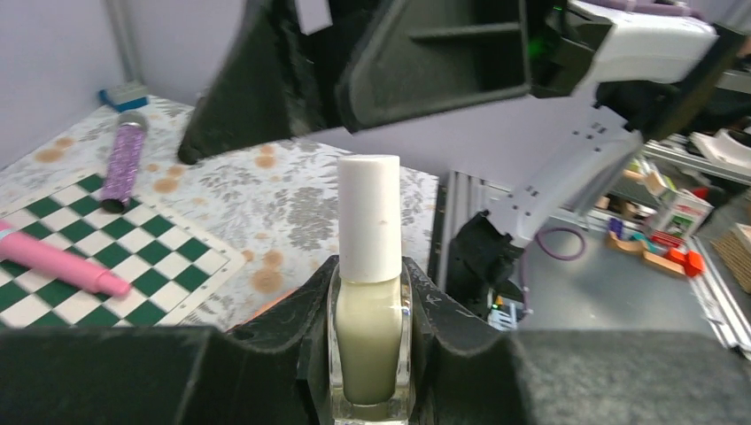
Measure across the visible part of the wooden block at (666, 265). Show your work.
Real span ≈ 8.8 cm
Edges: (642, 255), (685, 274)
Span in pixels = sqrt((685 - 642)^2 + (274 - 255)^2) = 47 px
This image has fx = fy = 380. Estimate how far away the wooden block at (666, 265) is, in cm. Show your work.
Depth = focal length * real span / span in pixels = 380 * 8.8 / 47 = 71.1 cm
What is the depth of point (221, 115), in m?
0.15
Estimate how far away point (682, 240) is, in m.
0.79
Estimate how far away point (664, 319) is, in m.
0.67
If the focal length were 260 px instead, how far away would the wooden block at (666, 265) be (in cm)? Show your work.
Depth = focal length * real span / span in pixels = 260 * 8.8 / 47 = 48.7 cm
